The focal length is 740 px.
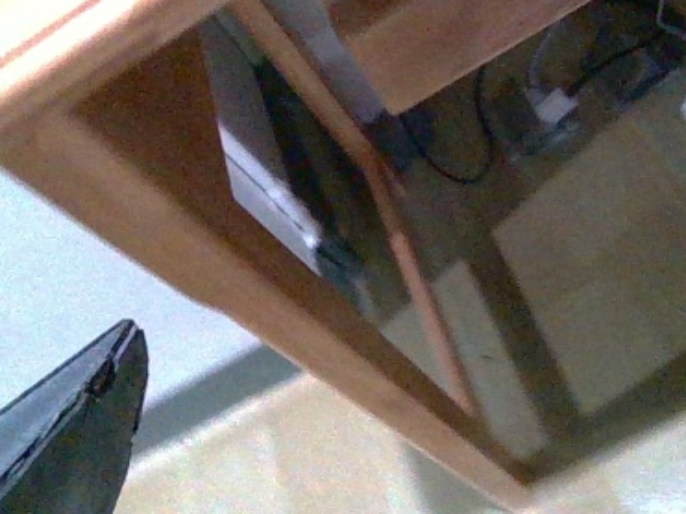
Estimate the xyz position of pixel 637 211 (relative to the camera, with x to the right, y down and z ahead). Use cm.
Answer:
(37.5, -5.8, 92.4)

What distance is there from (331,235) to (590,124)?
39.6 centimetres

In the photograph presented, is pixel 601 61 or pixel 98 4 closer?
pixel 98 4

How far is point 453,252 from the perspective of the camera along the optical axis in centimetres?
102.3

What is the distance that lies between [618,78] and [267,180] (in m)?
0.542

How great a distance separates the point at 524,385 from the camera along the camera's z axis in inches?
35.08

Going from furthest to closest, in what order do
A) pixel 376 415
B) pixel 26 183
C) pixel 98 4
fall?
1. pixel 376 415
2. pixel 26 183
3. pixel 98 4

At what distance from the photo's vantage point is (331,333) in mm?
440

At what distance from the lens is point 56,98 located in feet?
0.785

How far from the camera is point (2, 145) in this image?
0.253 m

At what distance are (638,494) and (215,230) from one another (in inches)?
24.86

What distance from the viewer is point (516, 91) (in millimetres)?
1101

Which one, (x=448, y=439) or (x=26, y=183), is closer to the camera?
(x=26, y=183)

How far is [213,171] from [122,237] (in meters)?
0.070

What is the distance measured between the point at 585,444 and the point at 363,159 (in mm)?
445

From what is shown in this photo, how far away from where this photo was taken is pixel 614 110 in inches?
39.72

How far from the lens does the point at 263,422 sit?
1.043 m

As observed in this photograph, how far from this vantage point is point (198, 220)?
1.087 feet

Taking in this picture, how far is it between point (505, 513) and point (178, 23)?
745mm

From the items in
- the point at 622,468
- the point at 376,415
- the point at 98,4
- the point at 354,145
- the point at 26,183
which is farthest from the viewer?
the point at 354,145

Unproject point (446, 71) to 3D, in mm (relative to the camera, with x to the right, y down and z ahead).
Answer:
(40, -72, 279)

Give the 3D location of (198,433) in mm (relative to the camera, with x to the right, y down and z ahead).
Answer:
(-205, 250, 1085)

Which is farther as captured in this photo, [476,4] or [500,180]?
[500,180]
